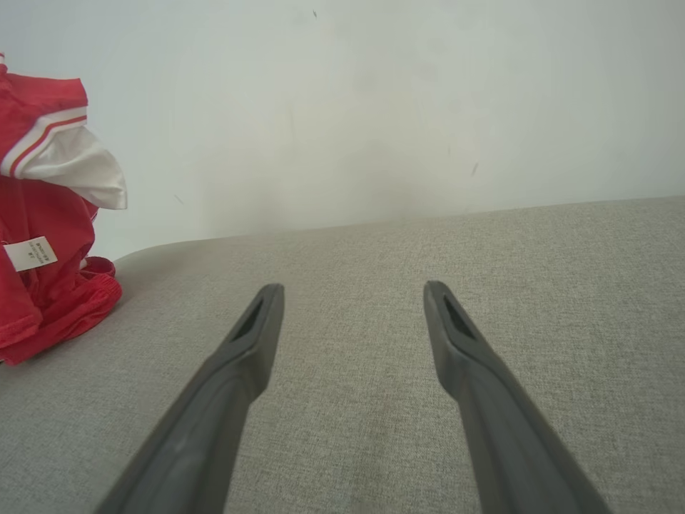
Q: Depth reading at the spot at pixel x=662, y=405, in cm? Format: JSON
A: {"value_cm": 14.5}
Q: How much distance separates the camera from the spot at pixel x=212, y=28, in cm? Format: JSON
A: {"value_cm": 51.0}
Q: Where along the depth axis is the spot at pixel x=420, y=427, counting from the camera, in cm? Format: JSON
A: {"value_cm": 17.4}
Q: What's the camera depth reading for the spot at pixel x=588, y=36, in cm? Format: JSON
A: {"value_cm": 36.1}
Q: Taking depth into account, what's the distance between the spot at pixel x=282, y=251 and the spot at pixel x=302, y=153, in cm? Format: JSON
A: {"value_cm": 22.8}
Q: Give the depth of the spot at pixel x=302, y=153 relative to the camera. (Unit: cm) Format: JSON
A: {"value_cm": 56.2}
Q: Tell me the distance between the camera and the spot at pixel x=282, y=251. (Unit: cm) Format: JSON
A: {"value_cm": 39.7}
